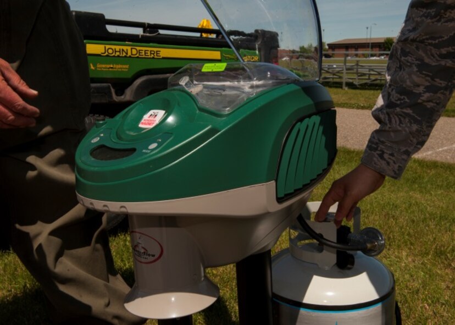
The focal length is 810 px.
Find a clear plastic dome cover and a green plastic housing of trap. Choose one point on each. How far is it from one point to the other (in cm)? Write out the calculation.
Clear plastic dome cover: pixel (229, 82), depth ≈ 187.4 cm
Green plastic housing of trap: pixel (210, 140), depth ≈ 164.8 cm
Offset in the image plane ≈ 14.7 cm
Depth offset = 187.4 - 164.8 = 22.6 cm
Total distance = √(offset in the image plane² + depth offset²) = √(14.7² + 22.6²) = 27.0 cm
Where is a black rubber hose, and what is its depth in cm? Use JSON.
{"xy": [327, 241], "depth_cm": 206.9}
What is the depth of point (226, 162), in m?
1.67
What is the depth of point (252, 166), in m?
1.70
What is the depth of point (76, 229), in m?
2.47
